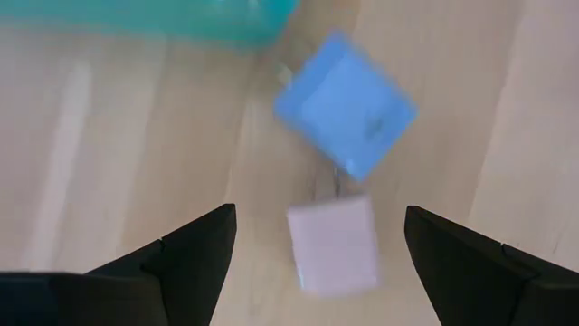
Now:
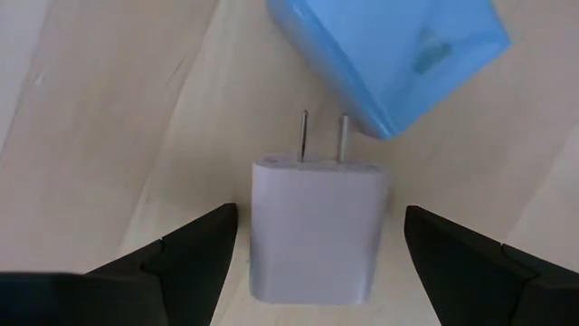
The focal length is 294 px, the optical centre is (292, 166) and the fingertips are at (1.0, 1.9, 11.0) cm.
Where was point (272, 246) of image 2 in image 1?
[307, 260]
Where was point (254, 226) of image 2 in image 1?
[294, 251]
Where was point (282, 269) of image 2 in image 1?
[316, 274]
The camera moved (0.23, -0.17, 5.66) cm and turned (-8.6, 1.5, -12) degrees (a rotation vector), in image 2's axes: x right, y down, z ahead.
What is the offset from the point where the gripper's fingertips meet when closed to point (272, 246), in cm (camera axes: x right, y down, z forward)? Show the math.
In image 1: (307, 260)
Lens distortion: small
With the camera's turn undone = (307, 260) rotated by (8.6, -1.5, 12) degrees = (284, 214)
Shift in y = 214 − 246 = -32 px
Pixels from centre = 214 − 166 = 48 px
Depth = (focal length × move down − pixels from centre × move ahead) ÷ shift = (294 × (-0.17) − 48 × 5.66) ÷ (-32) = (-49.98 − 271.68) ÷ (-32) = -321.66 ÷ (-32) = 10.1 cm
Right of the camera = (x − centre x) × depth ÷ focal length = (272 − 292) × 10.1 ÷ 294 = -0.7 cm
Down from the camera = (y − centre y) × depth ÷ focal length = (246 − 166) × 10.1 ÷ 294 = 2.7 cm
Offset = (right, down, depth) − fingertips = (-0.7, 2.7, 10.1) − (1.0, 1.9, 11.0) = (-1.7, 0.8, -0.9) cm
Between the fingers? yes
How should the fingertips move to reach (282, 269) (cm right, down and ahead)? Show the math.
In image 1: (316, 274)
Lens distortion: small
With the camera's turn undone = (316, 274) rotated by (8.6, -1.5, 12) degrees = (290, 228)
Shift in y = 228 − 269 = -41 px
Pixels from centre = 228 − 166 = 62 px
Depth = (focal length × move down − pixels from centre × move ahead) ÷ shift = (294 × (-0.17) − 62 × 5.66) ÷ (-41) = (-49.98 − 350.92) ÷ (-41) = -400.9 ÷ (-41) = 9.8 cm
Right of the camera = (x − centre x) × depth ÷ focal length = (282 − 292) × 9.8 ÷ 294 = -0.3 cm
Down from the camera = (y − centre y) × depth ÷ focal length = (269 − 166) × 9.8 ÷ 294 = 3.4 cm
Offset = (right, down, depth) − fingertips = (-0.3, 3.4, 9.8) − (1.0, 1.9, 11.0) = (-1.3, 1.5, -1.2) cm
Between the fingers? maybe
